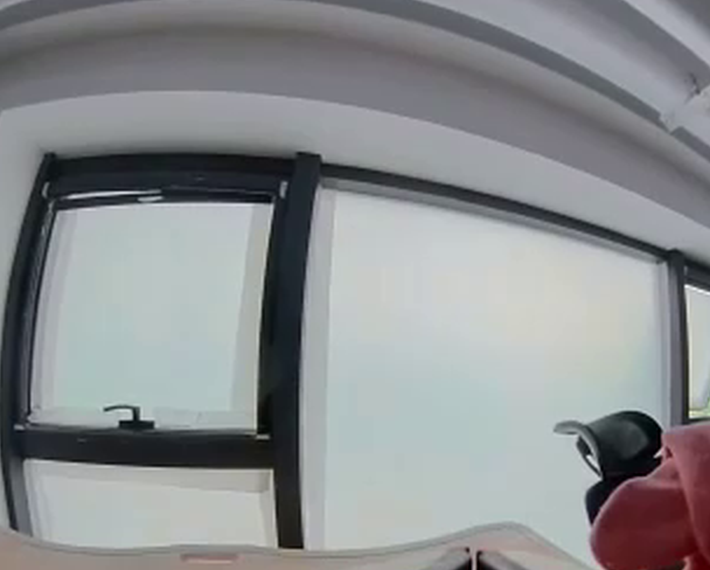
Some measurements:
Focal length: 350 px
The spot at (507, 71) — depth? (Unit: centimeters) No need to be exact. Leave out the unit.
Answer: 100
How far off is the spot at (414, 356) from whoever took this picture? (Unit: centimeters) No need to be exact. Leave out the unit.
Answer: 113
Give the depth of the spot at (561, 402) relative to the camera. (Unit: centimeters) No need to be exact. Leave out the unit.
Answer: 110
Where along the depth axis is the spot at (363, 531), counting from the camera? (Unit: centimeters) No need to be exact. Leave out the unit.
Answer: 96
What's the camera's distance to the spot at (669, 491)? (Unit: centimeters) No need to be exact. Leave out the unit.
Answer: 9
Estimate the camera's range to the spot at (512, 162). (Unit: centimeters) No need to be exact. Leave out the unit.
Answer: 104
